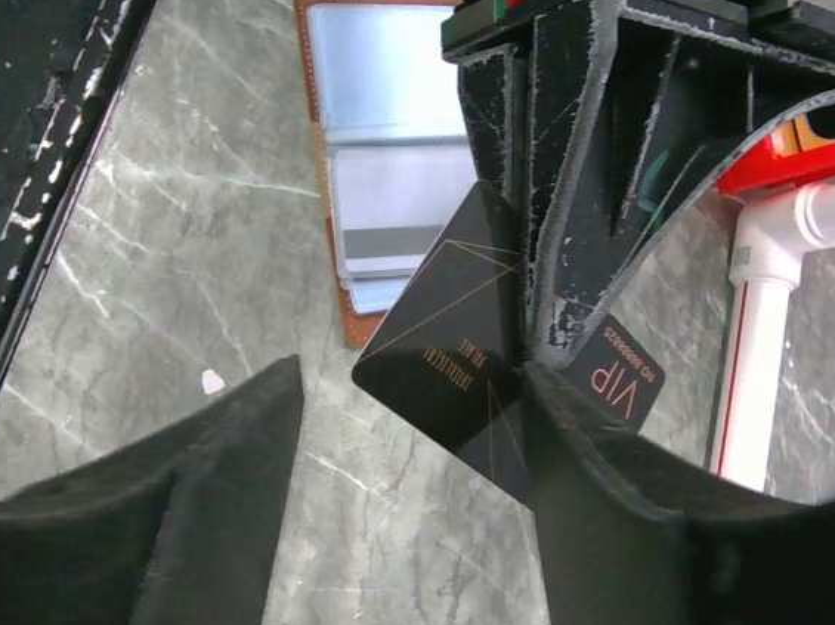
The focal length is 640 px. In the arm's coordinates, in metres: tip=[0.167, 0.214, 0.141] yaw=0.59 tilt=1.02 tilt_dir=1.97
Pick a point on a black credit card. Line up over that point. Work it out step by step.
Black credit card: at (455, 343)
Spot straight below the gripper: (408, 378)
Gap right in the image ~ 0.009 m
Gap up in the image ~ 0.008 m
Image right, in the arm's axes = (cos(yaw), sin(yaw)) = (cos(0.59), sin(0.59)) = (0.831, 0.556)
Image up, in the arm's axes = (-sin(yaw), cos(yaw)) = (-0.556, 0.831)
Move = gap right * image right + gap up * image up = 0.009 * (0.831, 0.556) + 0.008 * (-0.556, 0.831) = (0.003, 0.012) m
New position = tip + move = (0.167, 0.214) + (0.003, 0.012) = (0.170, 0.226) m
Length of the move = sqrt(0.003**2 + 0.012**2) = 0.012 m
Lined up before the move (within 0.02 m)? 0.012 < 0.02, so yes
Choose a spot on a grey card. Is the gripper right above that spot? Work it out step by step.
Grey card: at (390, 244)
Spot straight below the gripper: (408, 378)
Gap right in the image ~ 0.026 m (measured parallel to the ground, though from here the point appears left of the landing spot)
Gap up in the image ~ 0.058 m
Image right, in the arm's axes = (cos(yaw), sin(yaw)) = (cos(0.59), sin(0.59)) = (0.831, 0.556)
Image up, in the arm's axes = (-sin(yaw), cos(yaw)) = (-0.556, 0.831)
Move = gap right * image right + gap up * image up = 0.026 * (0.831, 0.556) + 0.058 * (-0.556, 0.831) = (-0.011, 0.063) m
New position = tip + move = (0.167, 0.214) + (-0.011, 0.063) = (0.156, 0.277) m
Length of the move = sqrt((-0.011)**2 + 0.063**2) = 0.064 m
Lined up (within 0.02 m)? 0.064 >= 0.02, so no
